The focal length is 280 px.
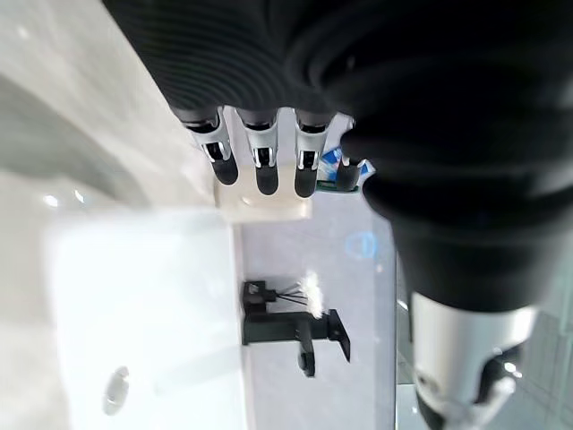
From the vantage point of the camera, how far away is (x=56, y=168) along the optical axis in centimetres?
13.5

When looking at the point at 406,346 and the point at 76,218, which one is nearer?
the point at 76,218

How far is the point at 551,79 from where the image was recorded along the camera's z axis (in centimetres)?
4.8

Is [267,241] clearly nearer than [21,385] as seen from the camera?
No

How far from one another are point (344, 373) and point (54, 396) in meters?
0.579

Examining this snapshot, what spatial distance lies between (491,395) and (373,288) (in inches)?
19.76

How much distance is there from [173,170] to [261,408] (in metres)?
0.559

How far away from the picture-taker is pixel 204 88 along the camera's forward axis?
0.077m

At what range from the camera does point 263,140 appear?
0.145 metres

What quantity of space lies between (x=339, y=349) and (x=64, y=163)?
0.584 metres

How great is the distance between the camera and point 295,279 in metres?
0.572

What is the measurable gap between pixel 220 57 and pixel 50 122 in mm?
117

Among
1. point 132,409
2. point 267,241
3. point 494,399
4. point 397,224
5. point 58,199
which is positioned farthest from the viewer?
point 267,241

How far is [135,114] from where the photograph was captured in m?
0.198

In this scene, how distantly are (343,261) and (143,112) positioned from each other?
1.474 feet

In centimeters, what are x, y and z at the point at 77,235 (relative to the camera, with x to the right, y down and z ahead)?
(-10.6, 0.1, 13.9)

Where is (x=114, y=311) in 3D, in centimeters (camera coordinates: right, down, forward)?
(-10.9, 4.7, 17.2)

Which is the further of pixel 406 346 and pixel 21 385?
pixel 406 346

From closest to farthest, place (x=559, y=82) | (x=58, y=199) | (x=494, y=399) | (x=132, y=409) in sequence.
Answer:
(x=559, y=82)
(x=494, y=399)
(x=58, y=199)
(x=132, y=409)

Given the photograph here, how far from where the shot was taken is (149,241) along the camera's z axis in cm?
21.1

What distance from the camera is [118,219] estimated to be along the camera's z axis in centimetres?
17.6

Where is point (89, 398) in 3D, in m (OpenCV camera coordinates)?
(-0.112, 0.091, 0.155)

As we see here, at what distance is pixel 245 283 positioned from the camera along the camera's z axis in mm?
548
